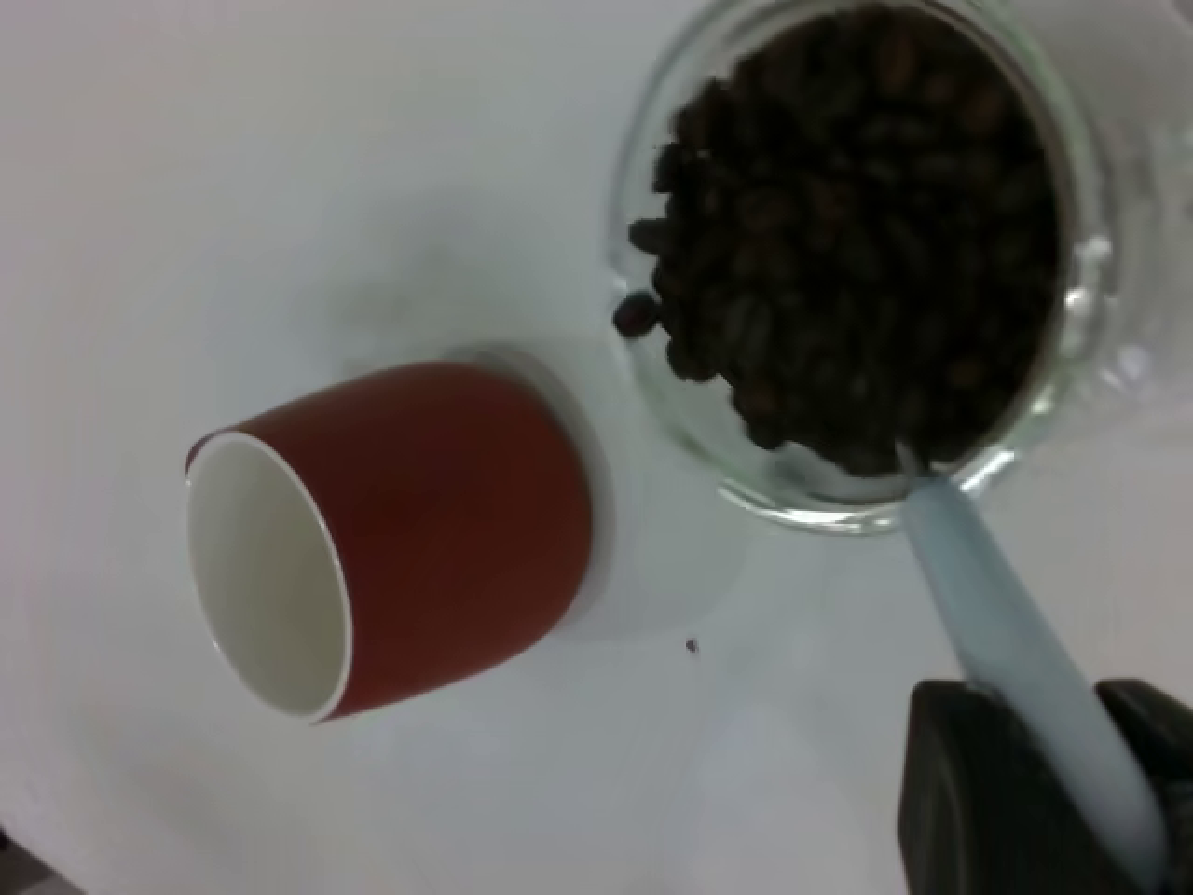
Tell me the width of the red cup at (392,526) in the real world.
approx. 115 millimetres

